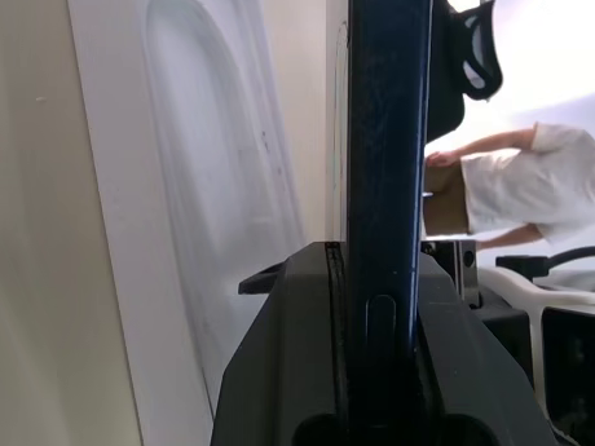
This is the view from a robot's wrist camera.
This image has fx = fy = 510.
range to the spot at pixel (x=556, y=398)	15.9 cm.
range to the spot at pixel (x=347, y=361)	6.5 cm.
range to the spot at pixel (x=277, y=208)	26.2 cm.
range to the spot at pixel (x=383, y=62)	6.2 cm.
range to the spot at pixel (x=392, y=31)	6.2 cm.
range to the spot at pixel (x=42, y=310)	11.9 cm.
